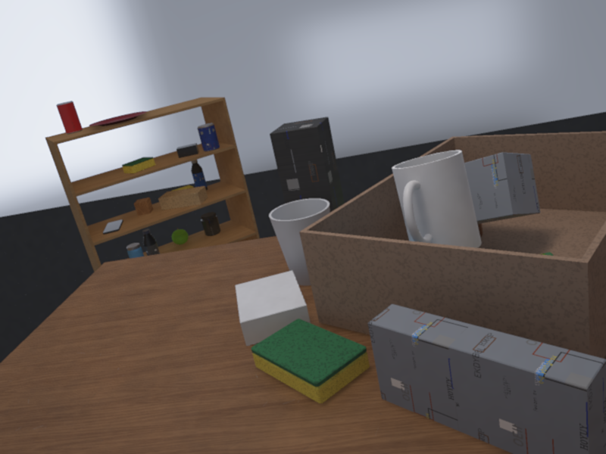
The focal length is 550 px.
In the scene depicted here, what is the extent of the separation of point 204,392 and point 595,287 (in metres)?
0.392

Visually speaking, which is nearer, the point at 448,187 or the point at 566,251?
the point at 448,187

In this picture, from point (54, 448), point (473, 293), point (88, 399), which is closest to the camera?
point (473, 293)

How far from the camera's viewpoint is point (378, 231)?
0.736 m

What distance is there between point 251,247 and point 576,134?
53.5 centimetres

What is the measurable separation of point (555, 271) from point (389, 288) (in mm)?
171

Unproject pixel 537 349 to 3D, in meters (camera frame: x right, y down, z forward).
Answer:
(0.172, 0.090, 0.400)

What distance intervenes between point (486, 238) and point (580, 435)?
43.4 centimetres

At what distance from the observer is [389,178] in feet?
2.452

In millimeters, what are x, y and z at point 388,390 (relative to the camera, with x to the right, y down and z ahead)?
(78, 150, 500)

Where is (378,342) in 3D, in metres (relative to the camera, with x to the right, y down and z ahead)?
(0.067, 0.102, 0.484)

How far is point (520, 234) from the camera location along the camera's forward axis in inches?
30.39

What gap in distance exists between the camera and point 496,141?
2.769 feet

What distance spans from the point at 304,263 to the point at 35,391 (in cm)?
36.6

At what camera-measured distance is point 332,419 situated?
50.0cm

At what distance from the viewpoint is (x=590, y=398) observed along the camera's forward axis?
1.186 ft

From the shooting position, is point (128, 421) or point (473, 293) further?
point (128, 421)

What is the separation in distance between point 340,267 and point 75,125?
189.1 centimetres

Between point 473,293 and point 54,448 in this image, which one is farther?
point 54,448

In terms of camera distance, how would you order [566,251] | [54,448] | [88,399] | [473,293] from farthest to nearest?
[566,251] → [88,399] → [54,448] → [473,293]

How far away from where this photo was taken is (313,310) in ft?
2.289

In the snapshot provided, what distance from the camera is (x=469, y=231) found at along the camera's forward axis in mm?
608

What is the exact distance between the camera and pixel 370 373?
1.813ft
